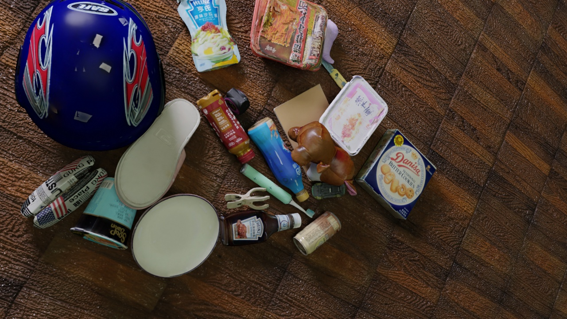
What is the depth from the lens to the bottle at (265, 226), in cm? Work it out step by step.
Opposite edges: (219, 232), (301, 218)
Physical span parallel to the image plane ≈ 19.6 cm
Span in pixels = √((301 - 219)² + (232 - 218)²) = 83 px
Focal length ≈ 410 px
Depth = focal length × physical span / span in pixels = 410 × 19.6 / 83 = 96.8 cm
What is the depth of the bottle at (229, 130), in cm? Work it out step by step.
Opposite edges: (206, 96), (249, 161)
Physical span parallel to the image plane ≈ 17.8 cm
Span in pixels = √((249 - 206)² + (161 - 96)²) = 78 px
Depth = focal length × physical span / span in pixels = 410 × 17.8 / 78 = 93.6 cm
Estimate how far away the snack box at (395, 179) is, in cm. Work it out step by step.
Opposite edges: (415, 146), (378, 201)
Physical span parallel to the image plane ≈ 18.2 cm
Span in pixels = √((415 - 378)² + (201 - 146)²) = 66 px
Depth = focal length × physical span / span in pixels = 410 × 18.2 / 66 = 113.1 cm
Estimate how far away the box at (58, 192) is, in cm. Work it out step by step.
Opposite edges: (22, 214), (94, 160)
Physical span parallel to the image plane ≈ 17.8 cm
Span in pixels = √((94 - 22)² + (214 - 160)²) = 90 px
Depth = focal length × physical span / span in pixels = 410 × 17.8 / 90 = 81.1 cm
